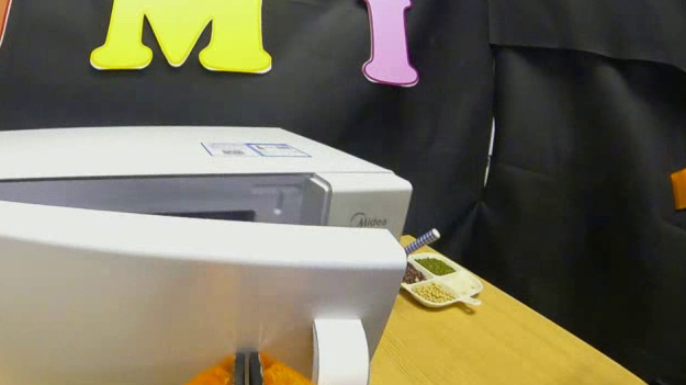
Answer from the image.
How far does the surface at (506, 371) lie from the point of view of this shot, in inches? About 14.1 in.
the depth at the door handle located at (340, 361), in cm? Around 12.2 cm.
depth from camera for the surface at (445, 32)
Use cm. Somewhere near 82.9 cm.
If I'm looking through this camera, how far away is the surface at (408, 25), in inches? Close to 30.2 in.
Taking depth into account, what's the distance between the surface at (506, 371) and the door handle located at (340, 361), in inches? Approximately 14.4 in.
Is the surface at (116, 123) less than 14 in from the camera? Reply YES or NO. NO
